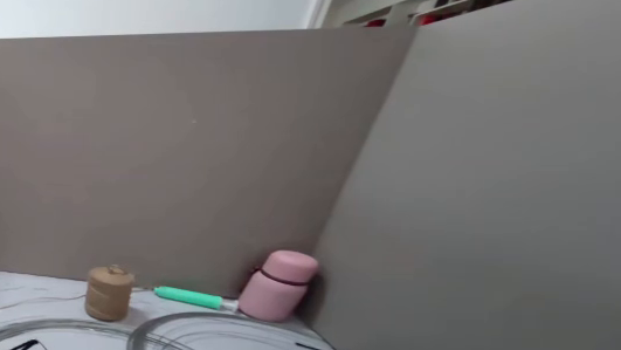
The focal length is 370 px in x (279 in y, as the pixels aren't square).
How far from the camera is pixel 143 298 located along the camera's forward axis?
2.485 ft

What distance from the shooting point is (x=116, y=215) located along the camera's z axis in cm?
101.7

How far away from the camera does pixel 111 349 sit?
1.727 feet

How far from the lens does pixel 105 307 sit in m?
0.60

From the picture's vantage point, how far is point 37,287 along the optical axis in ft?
2.13

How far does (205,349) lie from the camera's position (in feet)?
2.06

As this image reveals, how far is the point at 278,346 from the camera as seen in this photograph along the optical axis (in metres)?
0.73

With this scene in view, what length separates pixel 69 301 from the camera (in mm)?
629
